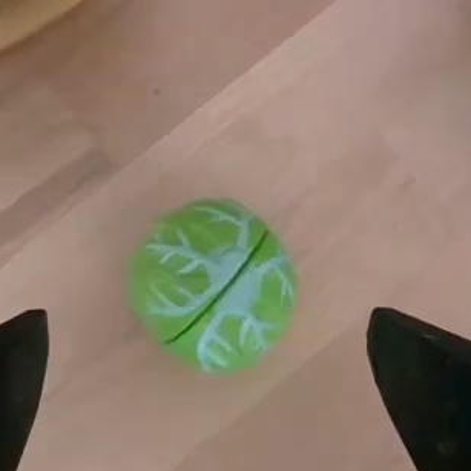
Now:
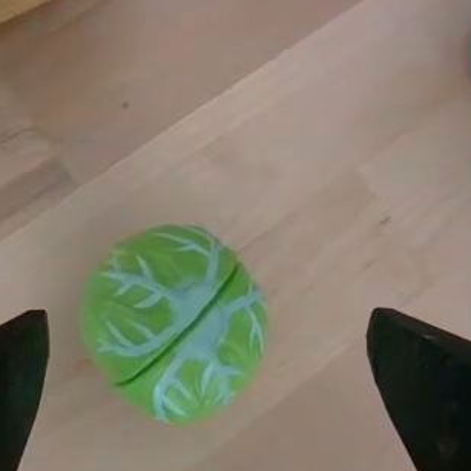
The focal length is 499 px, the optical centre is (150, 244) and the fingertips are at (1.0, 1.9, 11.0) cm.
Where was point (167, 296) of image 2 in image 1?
[204, 262]
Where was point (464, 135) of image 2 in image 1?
out of view
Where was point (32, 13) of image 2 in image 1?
[65, 17]
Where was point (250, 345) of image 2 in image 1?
[282, 302]
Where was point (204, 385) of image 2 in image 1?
[243, 339]
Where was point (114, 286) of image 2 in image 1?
[157, 256]
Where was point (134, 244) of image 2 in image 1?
[173, 218]
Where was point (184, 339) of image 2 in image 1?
[222, 299]
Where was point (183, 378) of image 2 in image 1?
[223, 333]
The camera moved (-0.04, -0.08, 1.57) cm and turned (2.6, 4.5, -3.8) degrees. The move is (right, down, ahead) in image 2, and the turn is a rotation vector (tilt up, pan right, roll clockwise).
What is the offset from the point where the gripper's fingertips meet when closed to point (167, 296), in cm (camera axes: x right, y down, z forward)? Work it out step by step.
Same point in image 1: (204, 262)
Lens distortion: small
With the camera's turn undone = (204, 262) rotated by (-2.6, -4.5, 3.8) degrees = (163, 287)
Disparity in y = 287 - 296 = -9 px, too small to triangulate
Depth ≈ 11.8 cm
Right of the camera = (x - centre x) * depth / focal length = (167 - 150) * 11.8 / 499 = 0.4 cm
Down from the camera = (y - centre y) * depth / focal length = (296 - 244) * 11.8 / 499 = 1.2 cm
From the fingertips = (right, down, depth) - fingertips = (0.4, 1.2, 11.8) - (1.0, 1.9, 11.0) = (-0.6, -0.7, 0.8) cm
Would the fingertips close on that exact spot? maybe
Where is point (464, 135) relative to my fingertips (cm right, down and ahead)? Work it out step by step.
Same point in image 1: out of view, so can't triangulate
Depth ≈ 16.8 cm
Right of the camera = (x - centre x) * depth / focal length = (464 - 150) * 16.8 / 499 = 10.6 cm
Down from the camera = (y - centre y) * depth / focal length = (135 - 244) * 16.8 / 499 = -3.7 cm
From the fingertips = (right, down, depth) - fingertips = (10.6, -3.7, 16.8) - (1.0, 1.9, 11.0) = (9.6, -5.6, 5.8) cm
Would the fingertips close on that exact spot? no
